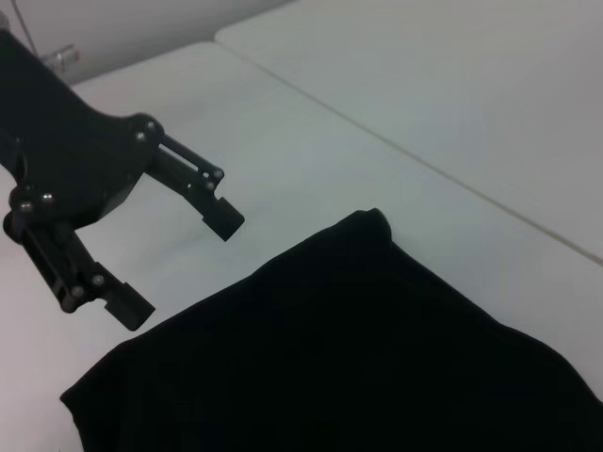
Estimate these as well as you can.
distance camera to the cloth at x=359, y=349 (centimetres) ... 36.6
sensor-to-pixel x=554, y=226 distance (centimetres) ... 43.7
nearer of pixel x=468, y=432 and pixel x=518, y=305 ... pixel x=468, y=432
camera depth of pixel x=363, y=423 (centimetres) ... 33.0
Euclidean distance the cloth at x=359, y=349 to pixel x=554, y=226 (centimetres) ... 18.8
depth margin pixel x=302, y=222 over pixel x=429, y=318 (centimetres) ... 9.3
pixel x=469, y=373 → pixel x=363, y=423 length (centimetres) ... 7.3
